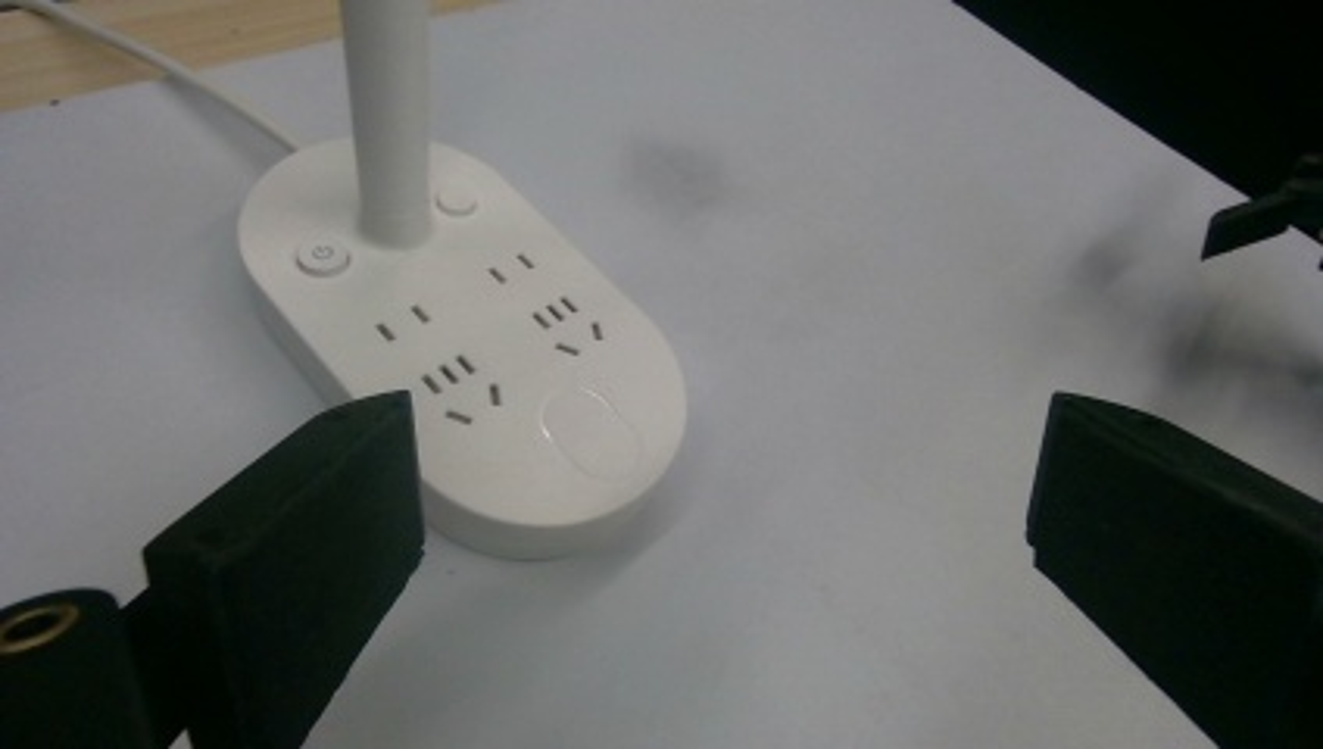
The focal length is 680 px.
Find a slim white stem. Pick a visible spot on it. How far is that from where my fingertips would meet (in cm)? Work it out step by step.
Where the fingertips would meet: pixel (719, 419), depth ~ 11.4 cm
Slim white stem: pixel (391, 107), depth ~ 18.9 cm
Ahead = object depth - fingertip depth = 18.9 - 11.4 = 7.5 cm
Right of the fingertips ~ -8.5 cm
Down from the fingertips ~ -8.2 cm
Total distance = sqrt(ahead**2 + right**2 + down**2) = sqrt(7.5**2 + (-8.5)**2 + (-8.2)**2) = 14.0 cm
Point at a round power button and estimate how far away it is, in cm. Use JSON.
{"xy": [326, 260], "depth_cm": 21.9}
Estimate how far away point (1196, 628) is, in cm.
7.0
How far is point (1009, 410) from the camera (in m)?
0.315
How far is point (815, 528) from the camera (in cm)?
25.4
